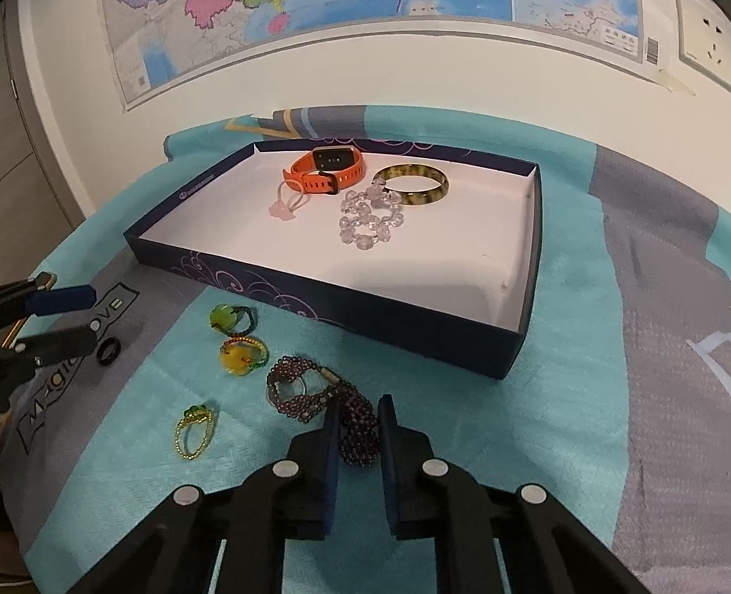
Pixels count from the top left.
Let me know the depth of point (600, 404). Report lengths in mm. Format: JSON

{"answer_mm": 112}

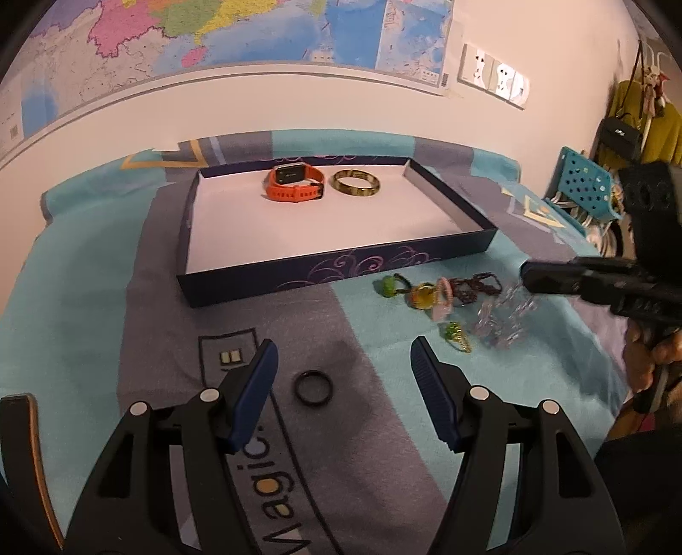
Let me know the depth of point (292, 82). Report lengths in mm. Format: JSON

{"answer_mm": 303}

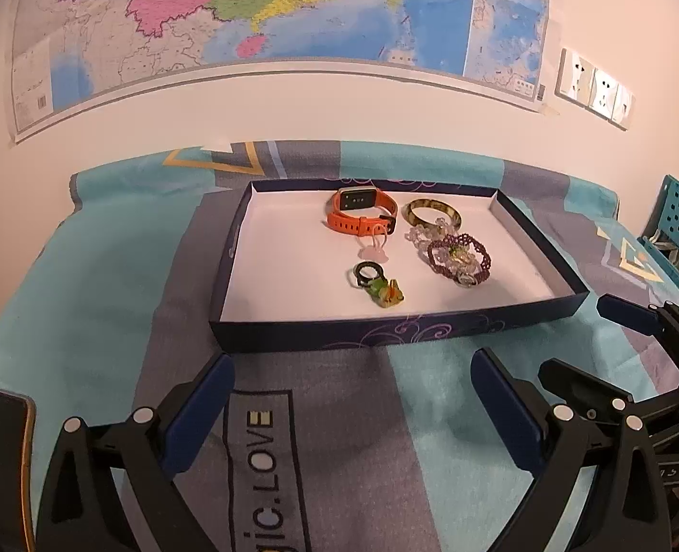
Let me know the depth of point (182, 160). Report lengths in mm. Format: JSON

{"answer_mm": 331}

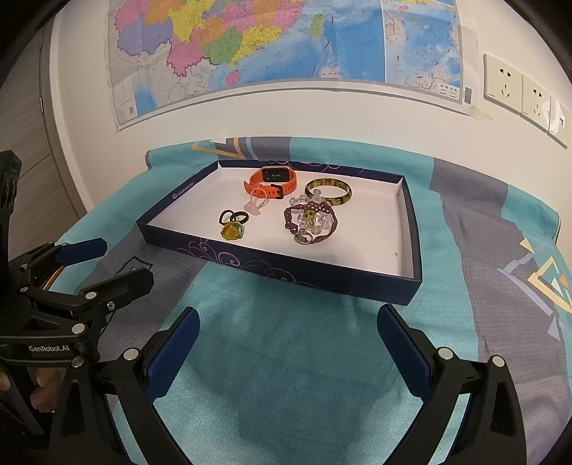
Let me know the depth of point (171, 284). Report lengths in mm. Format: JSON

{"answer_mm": 187}

